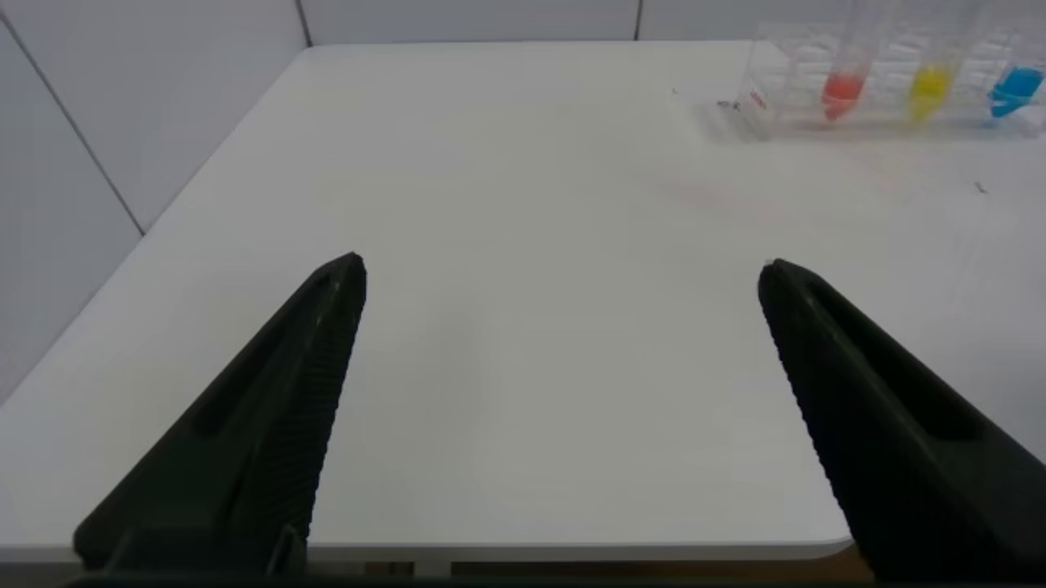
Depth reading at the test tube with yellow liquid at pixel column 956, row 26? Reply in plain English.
It's 0.411 m away.
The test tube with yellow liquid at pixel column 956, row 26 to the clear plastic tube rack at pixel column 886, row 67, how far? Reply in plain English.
I'd say 0.055 m.
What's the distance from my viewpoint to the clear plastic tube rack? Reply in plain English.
Estimated at 0.461 m.
